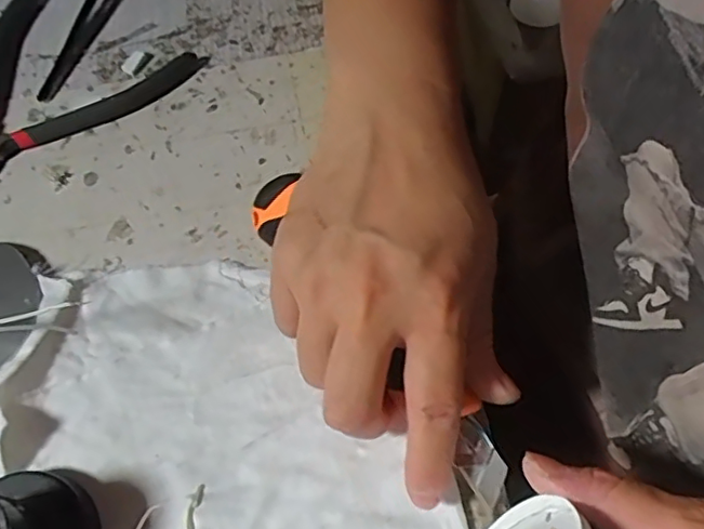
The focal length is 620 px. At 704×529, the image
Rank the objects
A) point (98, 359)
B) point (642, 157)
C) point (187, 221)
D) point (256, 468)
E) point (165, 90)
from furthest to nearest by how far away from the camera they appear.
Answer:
point (165, 90) > point (187, 221) > point (98, 359) > point (256, 468) > point (642, 157)

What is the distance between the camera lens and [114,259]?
30.3cm

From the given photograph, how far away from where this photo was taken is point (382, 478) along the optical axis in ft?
0.801

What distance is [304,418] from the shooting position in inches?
10.14

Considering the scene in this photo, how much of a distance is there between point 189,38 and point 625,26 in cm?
26.2

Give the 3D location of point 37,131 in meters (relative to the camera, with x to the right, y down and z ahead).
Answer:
(-0.171, -0.072, 0.335)

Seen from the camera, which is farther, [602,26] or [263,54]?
[263,54]

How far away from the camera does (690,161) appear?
0.187 m

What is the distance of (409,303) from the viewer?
0.675 ft

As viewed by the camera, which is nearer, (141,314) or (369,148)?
(369,148)

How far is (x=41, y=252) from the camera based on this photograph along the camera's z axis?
30.4 cm

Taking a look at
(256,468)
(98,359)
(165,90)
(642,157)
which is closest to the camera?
(642,157)

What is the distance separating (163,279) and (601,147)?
20.1 centimetres

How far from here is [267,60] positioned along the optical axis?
359 millimetres

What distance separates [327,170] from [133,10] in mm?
231

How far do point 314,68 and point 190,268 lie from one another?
139 millimetres

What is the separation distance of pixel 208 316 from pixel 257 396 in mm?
46

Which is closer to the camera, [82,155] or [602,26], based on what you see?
[602,26]

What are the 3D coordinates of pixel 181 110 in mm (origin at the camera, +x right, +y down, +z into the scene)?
(-96, -86, 345)

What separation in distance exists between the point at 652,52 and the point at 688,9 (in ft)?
0.048

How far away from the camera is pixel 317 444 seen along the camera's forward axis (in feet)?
0.827

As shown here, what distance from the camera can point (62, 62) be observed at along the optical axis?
366 millimetres

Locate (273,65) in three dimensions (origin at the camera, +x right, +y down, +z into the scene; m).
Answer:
(-0.046, -0.115, 0.357)
